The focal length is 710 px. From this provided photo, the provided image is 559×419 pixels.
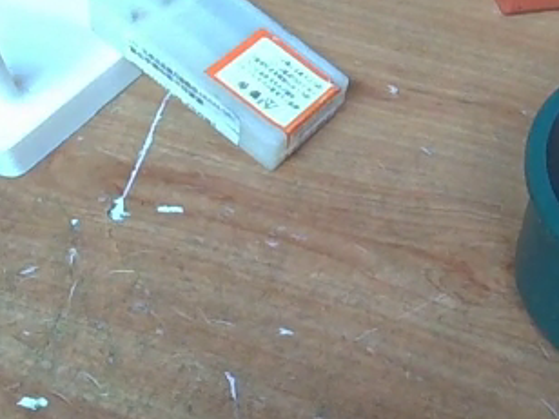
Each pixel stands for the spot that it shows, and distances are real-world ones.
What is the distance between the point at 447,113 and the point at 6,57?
0.595 ft

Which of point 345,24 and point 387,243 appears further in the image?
point 345,24

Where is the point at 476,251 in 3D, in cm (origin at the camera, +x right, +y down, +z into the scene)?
(7.4, 1.5, 25.8)

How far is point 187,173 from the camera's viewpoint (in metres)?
0.284

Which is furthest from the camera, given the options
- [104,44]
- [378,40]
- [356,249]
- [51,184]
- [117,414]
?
[378,40]

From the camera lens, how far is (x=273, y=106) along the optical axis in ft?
0.913

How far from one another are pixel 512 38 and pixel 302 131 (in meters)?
0.123

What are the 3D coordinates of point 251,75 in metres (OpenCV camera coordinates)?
(-0.010, -0.051, 0.285)

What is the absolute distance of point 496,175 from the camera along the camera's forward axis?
11.04 inches

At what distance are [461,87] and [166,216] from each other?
14.0cm

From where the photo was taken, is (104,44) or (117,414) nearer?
(117,414)

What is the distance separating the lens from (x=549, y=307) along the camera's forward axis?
21.4 centimetres

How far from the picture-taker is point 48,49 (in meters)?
0.306

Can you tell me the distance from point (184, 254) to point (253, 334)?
0.042 m

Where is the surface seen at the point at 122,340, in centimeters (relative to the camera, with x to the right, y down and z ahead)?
(-5.2, 4.4, 24.0)

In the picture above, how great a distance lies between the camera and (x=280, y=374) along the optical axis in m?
0.230

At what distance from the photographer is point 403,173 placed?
282mm

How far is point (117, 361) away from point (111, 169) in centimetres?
8.4

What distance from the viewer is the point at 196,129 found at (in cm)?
29.9

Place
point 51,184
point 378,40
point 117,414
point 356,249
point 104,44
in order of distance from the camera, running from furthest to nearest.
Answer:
point 378,40 → point 104,44 → point 51,184 → point 356,249 → point 117,414

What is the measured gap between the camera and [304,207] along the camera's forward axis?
10.74 inches

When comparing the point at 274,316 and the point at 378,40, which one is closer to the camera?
the point at 274,316

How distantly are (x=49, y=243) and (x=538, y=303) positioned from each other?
17.3 cm
